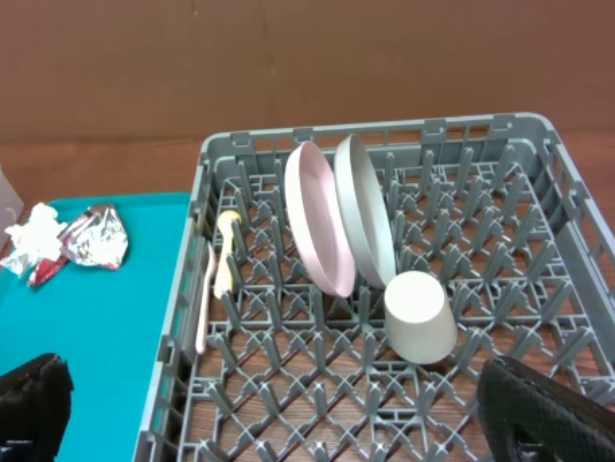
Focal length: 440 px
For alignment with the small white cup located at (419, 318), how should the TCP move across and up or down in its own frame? right 13.7 cm, down 18.8 cm
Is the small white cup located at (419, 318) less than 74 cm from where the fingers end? yes
